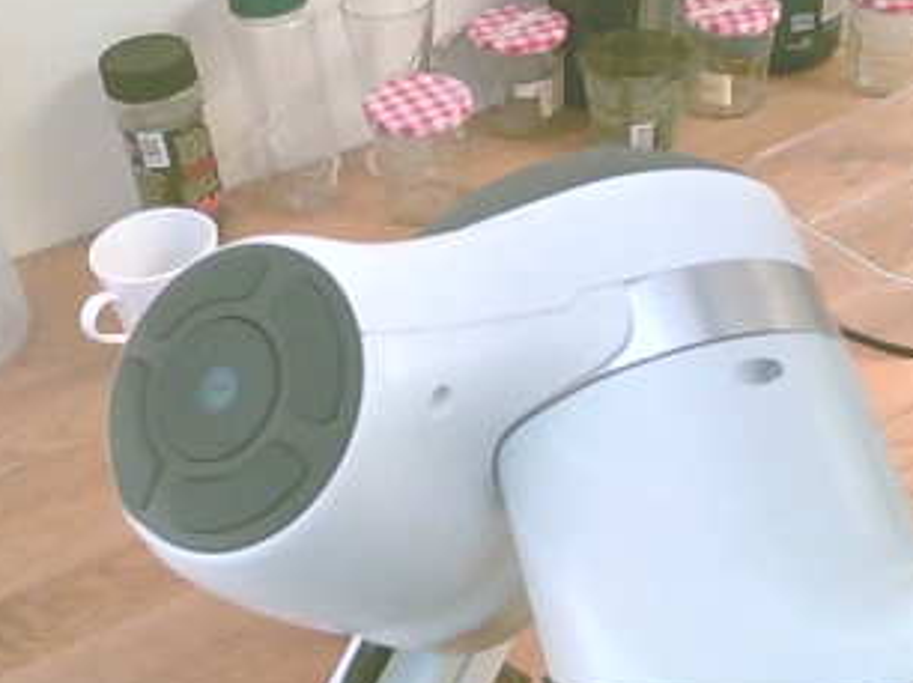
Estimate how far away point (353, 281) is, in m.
0.26
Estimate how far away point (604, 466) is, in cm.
26.0
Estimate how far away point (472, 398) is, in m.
0.26
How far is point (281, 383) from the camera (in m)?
0.25
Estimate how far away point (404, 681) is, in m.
0.40
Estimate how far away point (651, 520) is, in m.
0.25
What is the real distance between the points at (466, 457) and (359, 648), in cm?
16.2
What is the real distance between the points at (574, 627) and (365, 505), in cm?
5.6
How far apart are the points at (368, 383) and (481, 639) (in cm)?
15.6
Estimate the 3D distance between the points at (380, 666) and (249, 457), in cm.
16.7
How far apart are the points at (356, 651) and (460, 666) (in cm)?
4.1
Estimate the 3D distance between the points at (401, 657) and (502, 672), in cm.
10.4
